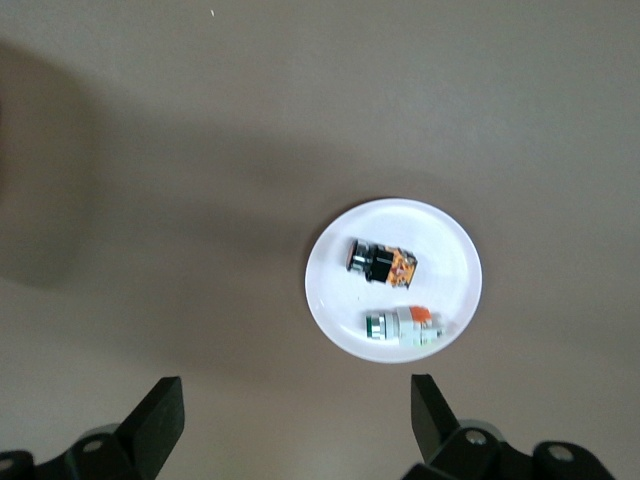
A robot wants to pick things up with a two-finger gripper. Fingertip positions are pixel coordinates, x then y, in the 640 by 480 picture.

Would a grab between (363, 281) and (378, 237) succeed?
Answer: Yes

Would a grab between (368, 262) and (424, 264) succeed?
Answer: No

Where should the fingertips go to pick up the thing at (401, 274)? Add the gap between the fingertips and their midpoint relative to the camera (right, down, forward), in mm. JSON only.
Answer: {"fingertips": [[372, 286], [387, 236]], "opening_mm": 58, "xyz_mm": [62, 22, 414]}

